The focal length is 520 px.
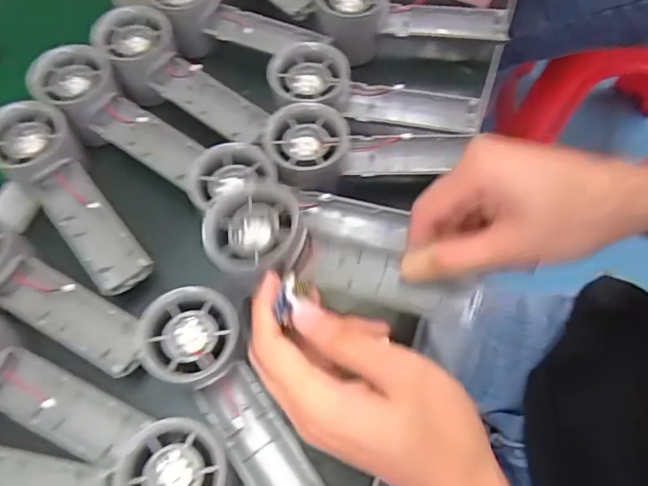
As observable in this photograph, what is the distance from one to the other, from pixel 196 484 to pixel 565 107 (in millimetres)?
950

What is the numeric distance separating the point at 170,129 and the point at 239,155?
0.073 m

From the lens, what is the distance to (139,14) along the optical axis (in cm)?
41.8

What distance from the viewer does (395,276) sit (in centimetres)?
29.6

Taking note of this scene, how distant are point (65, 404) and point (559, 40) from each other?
32.73 inches

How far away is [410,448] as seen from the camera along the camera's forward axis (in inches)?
9.01

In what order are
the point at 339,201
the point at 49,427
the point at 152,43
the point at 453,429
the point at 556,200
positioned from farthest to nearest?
the point at 152,43, the point at 339,201, the point at 49,427, the point at 556,200, the point at 453,429

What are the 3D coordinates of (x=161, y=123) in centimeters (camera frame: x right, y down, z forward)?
(-12.5, -9.1, 39.9)

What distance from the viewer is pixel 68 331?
0.333m

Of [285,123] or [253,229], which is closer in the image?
[253,229]

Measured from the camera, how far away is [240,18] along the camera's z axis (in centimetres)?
44.7

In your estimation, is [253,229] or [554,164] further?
[253,229]

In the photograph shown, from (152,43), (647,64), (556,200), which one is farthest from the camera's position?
(647,64)

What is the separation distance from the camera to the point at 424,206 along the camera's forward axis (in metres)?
0.282

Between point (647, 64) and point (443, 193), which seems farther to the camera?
point (647, 64)

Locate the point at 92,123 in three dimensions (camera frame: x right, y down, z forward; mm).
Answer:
(-178, -91, 398)

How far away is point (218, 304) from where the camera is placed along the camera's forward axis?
31.6 centimetres

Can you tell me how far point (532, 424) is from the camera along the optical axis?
0.438m

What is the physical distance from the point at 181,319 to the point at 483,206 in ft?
0.613

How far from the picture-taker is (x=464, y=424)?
9.12 inches

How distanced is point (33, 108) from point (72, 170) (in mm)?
54

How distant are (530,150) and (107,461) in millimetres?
293

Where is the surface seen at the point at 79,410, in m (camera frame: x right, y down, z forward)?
(-0.152, 0.104, 0.314)
